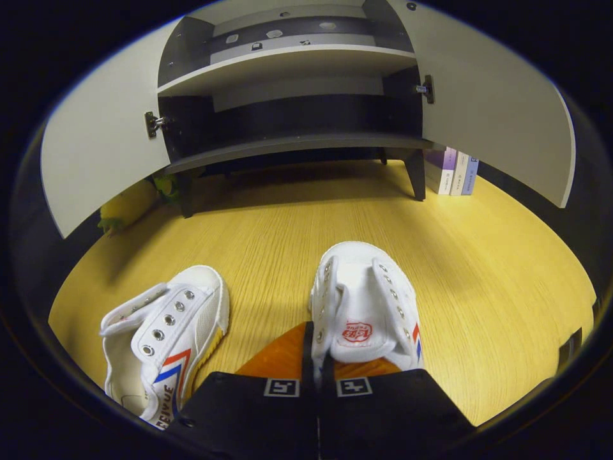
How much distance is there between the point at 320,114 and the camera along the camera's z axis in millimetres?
499

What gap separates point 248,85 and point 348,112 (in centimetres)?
30.9

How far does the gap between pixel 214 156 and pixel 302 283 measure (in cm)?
26.3

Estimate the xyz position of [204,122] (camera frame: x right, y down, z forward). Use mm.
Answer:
(-285, -337, 447)

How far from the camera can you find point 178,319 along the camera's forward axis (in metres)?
0.12

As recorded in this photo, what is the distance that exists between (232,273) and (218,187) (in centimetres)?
38.4

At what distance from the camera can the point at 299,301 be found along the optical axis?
0.20 meters

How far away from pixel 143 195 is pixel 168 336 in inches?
19.99

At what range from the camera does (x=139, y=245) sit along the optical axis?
12.95 inches

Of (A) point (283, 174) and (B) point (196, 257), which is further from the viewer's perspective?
(A) point (283, 174)

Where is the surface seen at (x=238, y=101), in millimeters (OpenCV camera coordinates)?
(-206, -432, 472)

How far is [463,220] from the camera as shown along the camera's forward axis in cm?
28.7

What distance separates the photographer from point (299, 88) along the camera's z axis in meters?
0.45

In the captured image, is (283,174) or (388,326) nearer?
(388,326)

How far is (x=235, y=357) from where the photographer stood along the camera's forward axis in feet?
0.48

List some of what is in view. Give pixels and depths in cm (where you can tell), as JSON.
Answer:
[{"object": "white canvas shoe", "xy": [365, 300]}, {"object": "shoe cabinet", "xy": [288, 96], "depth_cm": 46.6}, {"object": "yellow wooden tabletop", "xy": [480, 255], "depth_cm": 21.1}]

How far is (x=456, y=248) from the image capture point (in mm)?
233

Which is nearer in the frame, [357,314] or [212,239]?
[357,314]
